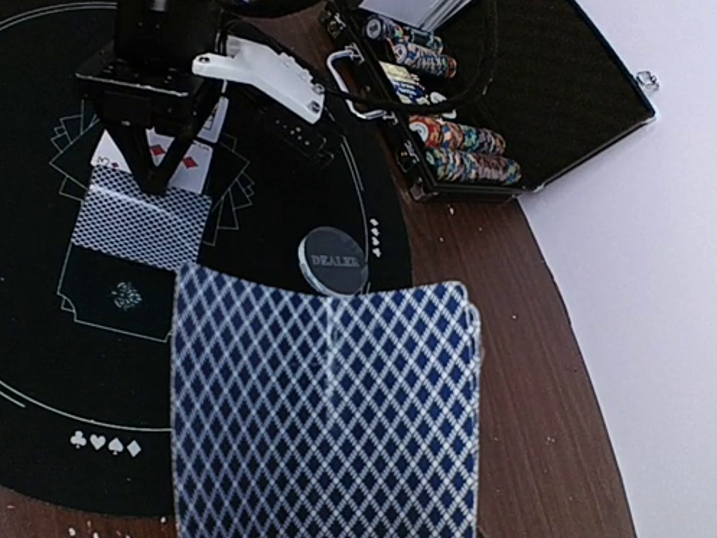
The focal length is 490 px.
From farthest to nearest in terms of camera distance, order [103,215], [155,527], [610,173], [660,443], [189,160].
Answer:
1. [610,173]
2. [660,443]
3. [189,160]
4. [103,215]
5. [155,527]

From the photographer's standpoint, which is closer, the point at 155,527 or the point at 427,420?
the point at 427,420

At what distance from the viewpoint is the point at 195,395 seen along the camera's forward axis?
69 mm

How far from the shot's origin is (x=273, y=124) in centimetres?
25.3

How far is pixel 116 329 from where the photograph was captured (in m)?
0.265

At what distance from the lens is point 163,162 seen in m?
0.278

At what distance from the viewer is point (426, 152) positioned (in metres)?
0.501

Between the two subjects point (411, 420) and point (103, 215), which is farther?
point (103, 215)

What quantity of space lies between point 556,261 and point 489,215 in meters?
0.126

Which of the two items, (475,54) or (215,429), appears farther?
(475,54)

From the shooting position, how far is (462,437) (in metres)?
0.079

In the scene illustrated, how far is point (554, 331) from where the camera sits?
1.879 feet

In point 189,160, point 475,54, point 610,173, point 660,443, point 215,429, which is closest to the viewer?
point 215,429

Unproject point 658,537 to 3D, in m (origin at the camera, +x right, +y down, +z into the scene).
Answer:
(0.396, 0.342, 0.489)

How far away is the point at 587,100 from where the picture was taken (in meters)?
0.569

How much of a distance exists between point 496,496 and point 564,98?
0.494 meters

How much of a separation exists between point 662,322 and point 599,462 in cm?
18.7

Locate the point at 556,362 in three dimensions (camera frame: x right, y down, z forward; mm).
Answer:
(236, 109, 544)

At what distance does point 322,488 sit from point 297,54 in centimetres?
52.1

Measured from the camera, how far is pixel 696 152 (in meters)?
0.491

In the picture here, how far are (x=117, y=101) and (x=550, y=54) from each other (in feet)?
1.897

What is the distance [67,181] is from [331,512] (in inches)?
11.88

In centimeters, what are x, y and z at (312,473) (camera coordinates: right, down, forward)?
(-0.7, 3.3, 7.5)
